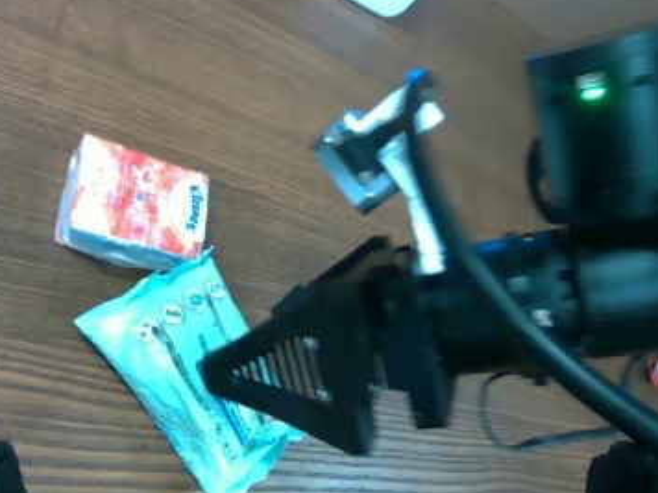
### The red-and-white packet width, in inches? Leave out the unit.
2.8

### Tell me how far into the scene the teal wipes pack sits, measured from the camera. Answer in inches. Leave out the unit.
11.6

